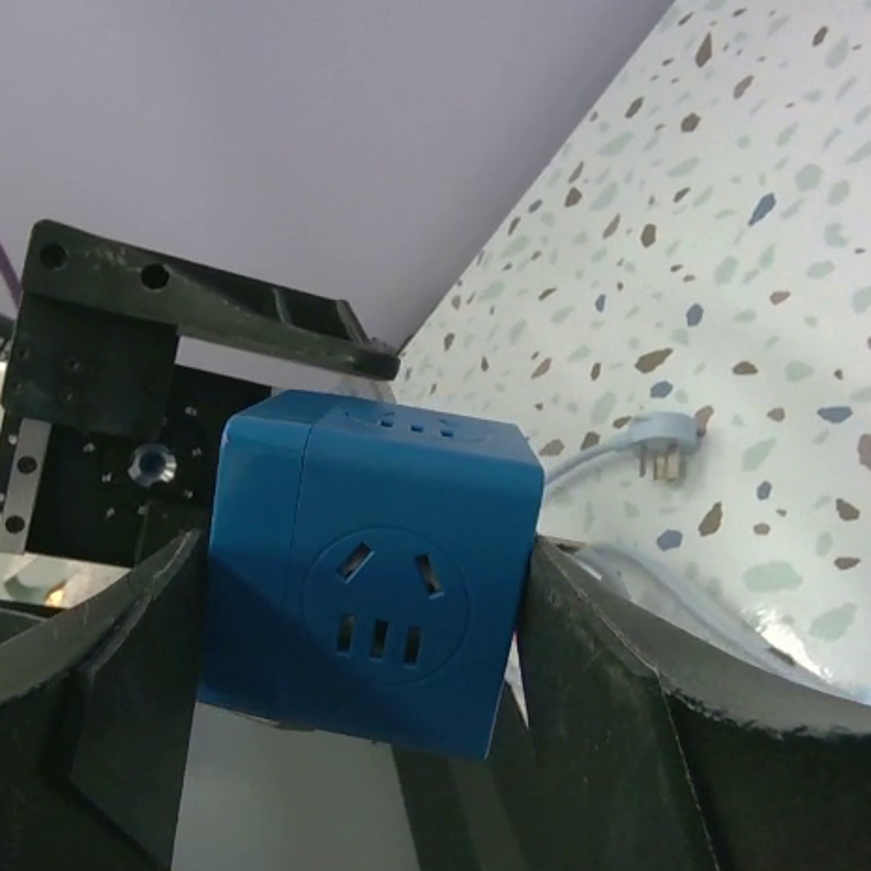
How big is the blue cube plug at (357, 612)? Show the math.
Real size ≈ 6.7 cm
Edges: (337, 731), (393, 404)
Size in pixels = sqrt((393 - 337)^2 + (731 - 404)^2) = 332 px
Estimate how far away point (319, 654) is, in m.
0.14
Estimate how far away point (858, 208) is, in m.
0.39
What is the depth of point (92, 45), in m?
0.58
